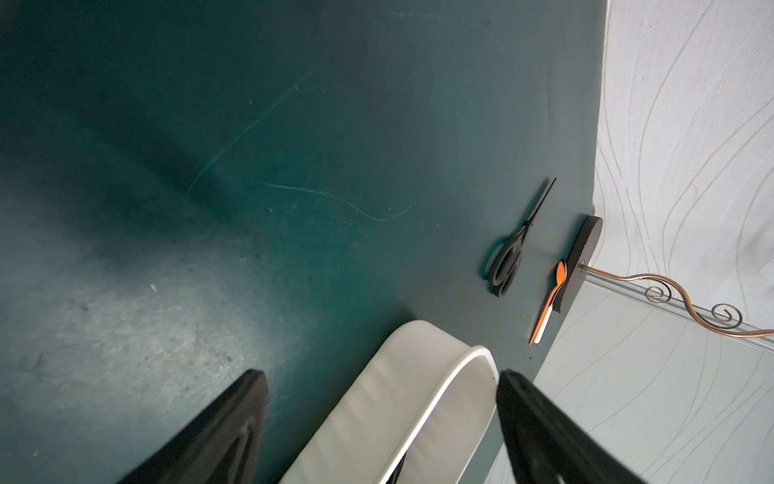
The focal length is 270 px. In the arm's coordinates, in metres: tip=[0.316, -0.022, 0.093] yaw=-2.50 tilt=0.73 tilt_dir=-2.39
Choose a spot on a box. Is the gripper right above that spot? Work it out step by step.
Box: at (418, 398)
Spot straight below the gripper: (286, 286)
Offset right in the image: about 0.050 m
Offset up in the image: about -0.071 m
Image right, in the arm's axes = (cos(yaw), sin(yaw)) = (cos(-2.50), sin(-2.50)) = (-0.801, -0.598)
Image up, in the arm's axes = (-sin(yaw), cos(yaw)) = (0.598, -0.801)
Move = offset right * image right + offset up * image up = 0.050 * (-0.801, -0.598) + (-0.071) * (0.598, -0.801) = (-0.083, 0.027) m
Target = tip + move = (0.316, -0.022) + (-0.083, 0.027) = (0.233, 0.005) m
Distance to move = sqrt((-0.083)^2 + 0.027^2) = 0.087 m
Lined up (within 0.02 m)? 0.087 >= 0.02, so no
